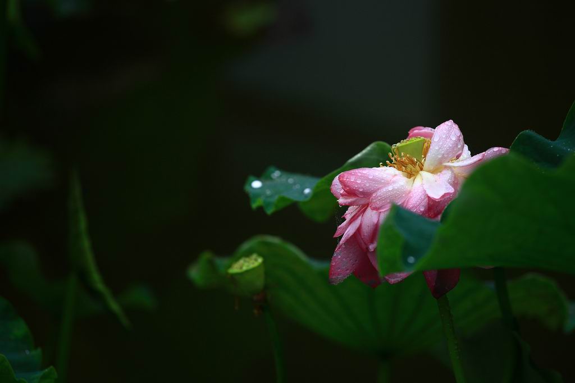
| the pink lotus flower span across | 16 cm |
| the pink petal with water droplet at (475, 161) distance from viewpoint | 65 cm |
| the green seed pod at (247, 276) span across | 4 cm |
